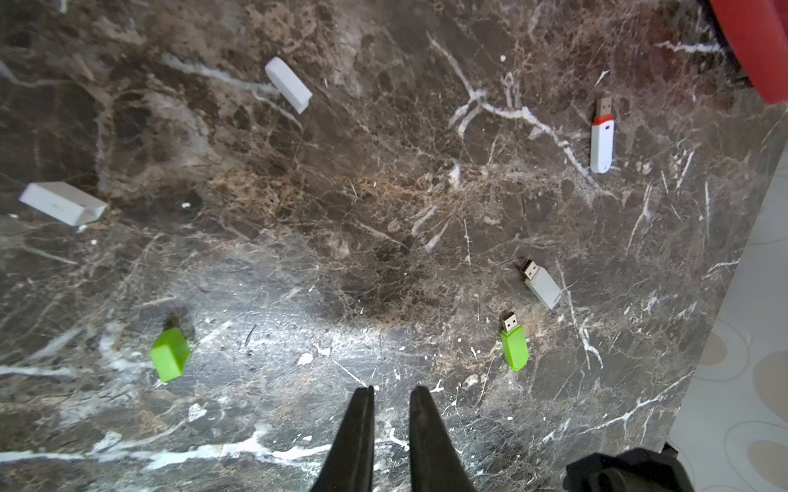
If I put my fingers on the left side of the green usb drive at pixel x=514, y=347, from the camera's view, are they between the green usb drive at pixel x=514, y=347 and the green plastic cap at pixel x=169, y=353? yes
To wedge a folded napkin into the gap between the grey usb drive at pixel x=544, y=285 and the green plastic cap at pixel x=169, y=353, which side of the grey usb drive at pixel x=544, y=285 should it go against, from the camera's view: right or left? left
When painting this scene from back to front, would the green plastic cap at pixel x=169, y=353 be painted after the grey usb drive at pixel x=544, y=285? yes
With only the camera's flash lighting them and equally reflective surfaces, which should I tell someone will look brighter, the green plastic cap at pixel x=169, y=353 or the grey usb drive at pixel x=544, y=285? the green plastic cap
